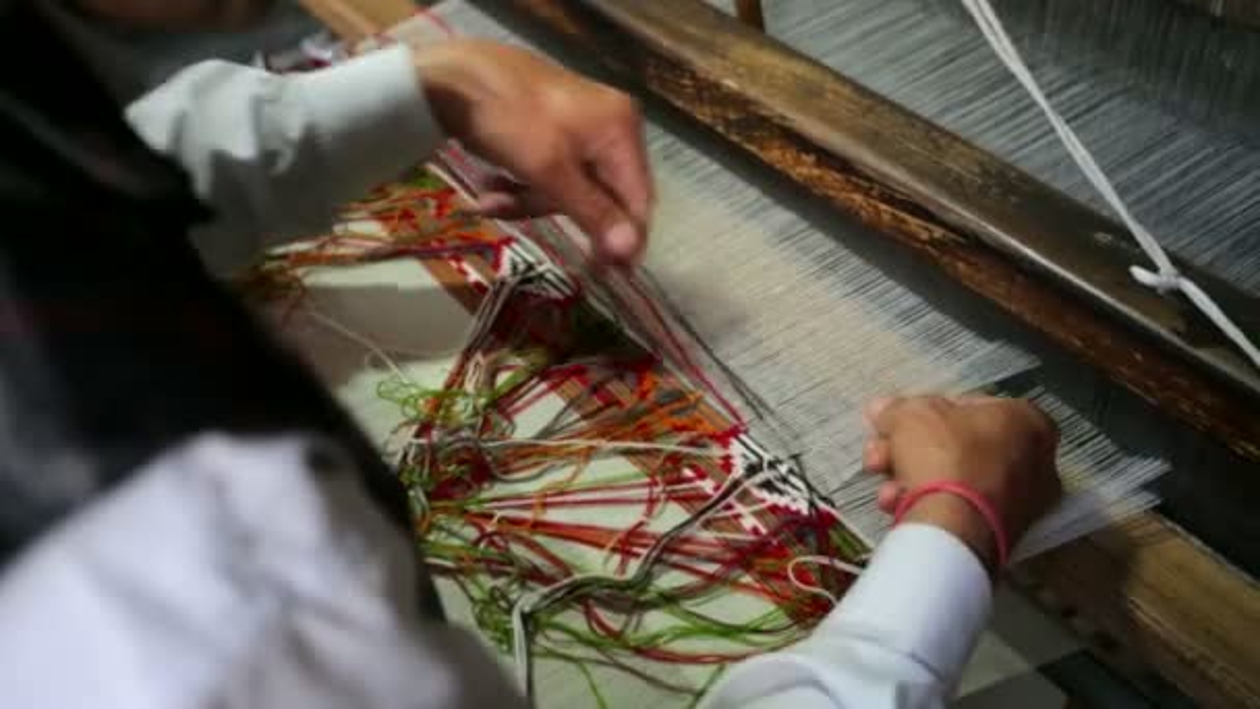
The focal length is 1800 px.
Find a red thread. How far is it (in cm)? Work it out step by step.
Pixel: (966, 496)
Endpoints: (912, 490), (1008, 537)
Size in pixels = √((1008 − 912)² + (537 − 490)²) = 107 px
Real size ≈ 6.0 cm
Depth = focal length × real size ÷ size in pixels = 1800 × 6.0 ÷ 107 = 100.9 cm
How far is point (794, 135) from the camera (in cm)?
116.6
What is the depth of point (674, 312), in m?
1.246
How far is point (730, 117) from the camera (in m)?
1.220
